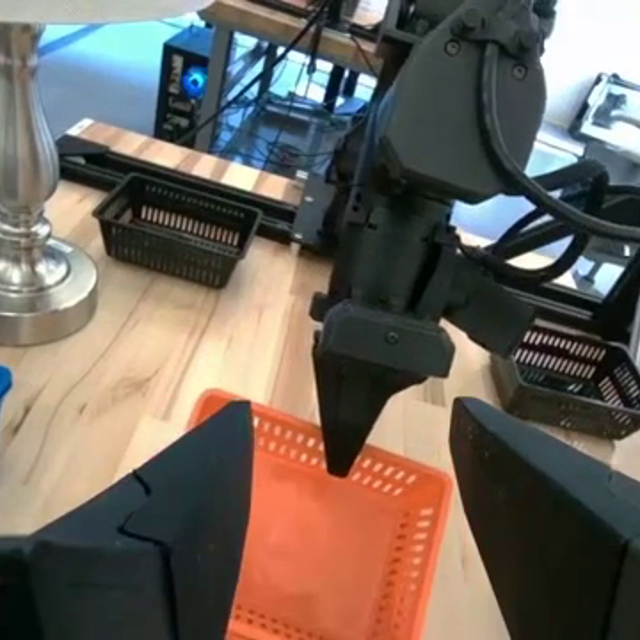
Who's closer to the camera, the orange basket at 347,532 or the black basket at 184,240? Tell me briefly. -> The orange basket is nearer.
How wide should I open the fingers to get around the black basket at 184,240? Tell me briefly. -> Best guess: 167 mm.
Could you work out the distance between the orange basket at 347,532 and the black basket at 184,240? Tell me briefly. -> Best guess: 335 mm.
